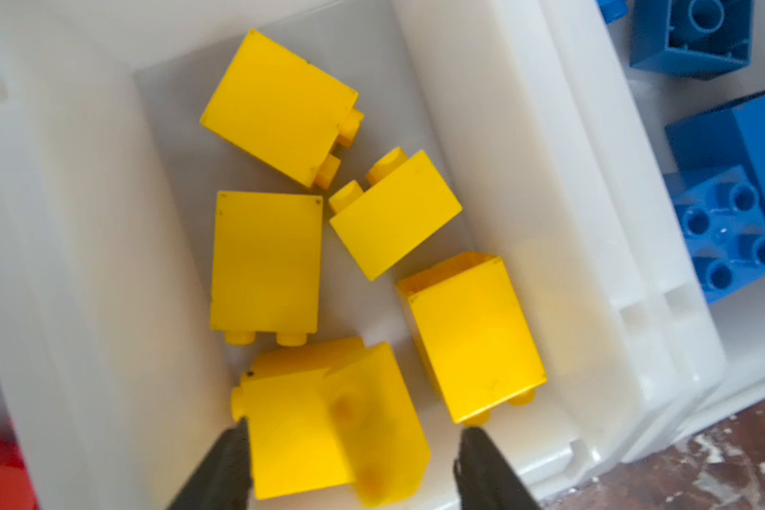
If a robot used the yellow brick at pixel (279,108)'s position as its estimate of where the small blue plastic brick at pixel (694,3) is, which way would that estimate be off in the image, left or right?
Left.
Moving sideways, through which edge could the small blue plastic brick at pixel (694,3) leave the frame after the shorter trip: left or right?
Right.
